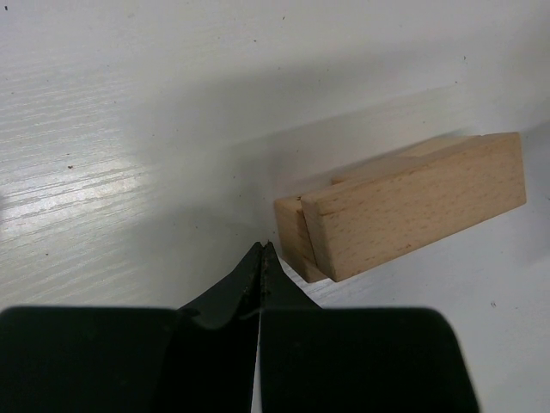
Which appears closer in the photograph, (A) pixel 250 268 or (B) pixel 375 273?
(A) pixel 250 268

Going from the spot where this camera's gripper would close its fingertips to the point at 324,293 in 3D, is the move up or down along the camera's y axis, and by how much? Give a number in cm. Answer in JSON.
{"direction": "down", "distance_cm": 2.4}

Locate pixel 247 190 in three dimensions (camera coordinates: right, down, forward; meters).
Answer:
(-0.012, -0.008, 0.147)

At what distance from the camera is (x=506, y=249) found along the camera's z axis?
0.195 meters

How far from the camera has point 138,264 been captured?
13.8cm

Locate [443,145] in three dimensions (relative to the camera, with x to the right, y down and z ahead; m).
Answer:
(0.074, -0.028, 0.148)

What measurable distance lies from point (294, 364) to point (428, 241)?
0.107 m

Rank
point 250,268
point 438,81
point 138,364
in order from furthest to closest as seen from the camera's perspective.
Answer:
1. point 438,81
2. point 250,268
3. point 138,364

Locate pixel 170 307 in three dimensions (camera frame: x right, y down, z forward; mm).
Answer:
(-45, 42, 144)

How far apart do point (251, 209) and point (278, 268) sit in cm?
4.4

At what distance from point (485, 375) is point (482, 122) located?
15.1cm

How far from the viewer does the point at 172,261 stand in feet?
0.464

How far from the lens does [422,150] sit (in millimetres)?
153

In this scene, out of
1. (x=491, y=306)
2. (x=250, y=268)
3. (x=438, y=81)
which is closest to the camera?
(x=250, y=268)

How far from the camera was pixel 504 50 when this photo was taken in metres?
0.176

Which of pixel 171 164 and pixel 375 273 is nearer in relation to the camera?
pixel 171 164

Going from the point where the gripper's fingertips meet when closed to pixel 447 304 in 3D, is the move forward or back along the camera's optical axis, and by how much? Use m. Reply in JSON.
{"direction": "forward", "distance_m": 0.038}

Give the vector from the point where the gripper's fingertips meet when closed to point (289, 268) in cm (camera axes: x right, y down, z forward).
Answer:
(1.3, 1.1, 0.7)

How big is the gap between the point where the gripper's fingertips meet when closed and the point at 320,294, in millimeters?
40

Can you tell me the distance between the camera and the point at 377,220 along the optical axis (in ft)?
0.379

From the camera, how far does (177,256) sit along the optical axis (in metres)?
0.142

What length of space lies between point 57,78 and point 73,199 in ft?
0.144

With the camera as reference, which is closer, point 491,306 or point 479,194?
point 479,194

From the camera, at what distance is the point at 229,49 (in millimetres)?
137

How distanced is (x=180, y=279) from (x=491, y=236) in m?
0.171

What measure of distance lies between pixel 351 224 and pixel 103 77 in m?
0.106

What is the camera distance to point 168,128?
134 mm
